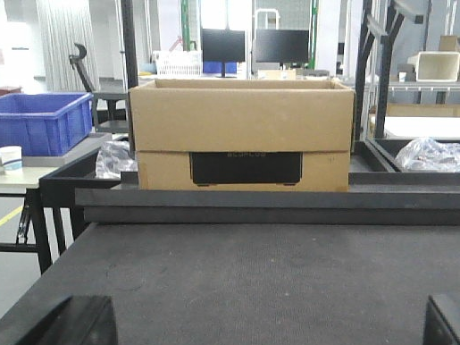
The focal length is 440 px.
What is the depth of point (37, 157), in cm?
147.9
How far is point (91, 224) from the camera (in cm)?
98.2
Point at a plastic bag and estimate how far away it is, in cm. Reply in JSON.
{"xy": [423, 154], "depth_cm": 169.9}
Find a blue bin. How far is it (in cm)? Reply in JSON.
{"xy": [46, 124], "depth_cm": 145.8}
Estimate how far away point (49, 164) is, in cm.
148.1
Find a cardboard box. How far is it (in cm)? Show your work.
Pixel: (215, 134)
Opposite edges: (134, 133), (350, 135)
Span in pixels = √((350 − 134)² + (135 − 133)²) = 216 px
Physical span ≈ 44.8 cm
Distance = focal length × physical span / span in pixels = 440 × 44.8 / 216 = 91.3 cm
